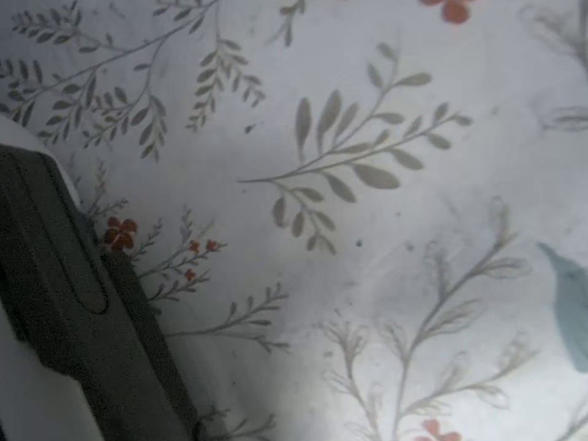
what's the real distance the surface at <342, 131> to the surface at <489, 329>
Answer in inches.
3
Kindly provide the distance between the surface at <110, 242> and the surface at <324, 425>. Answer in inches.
4
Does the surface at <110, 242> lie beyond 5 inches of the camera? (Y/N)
Y
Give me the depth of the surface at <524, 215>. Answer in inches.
5
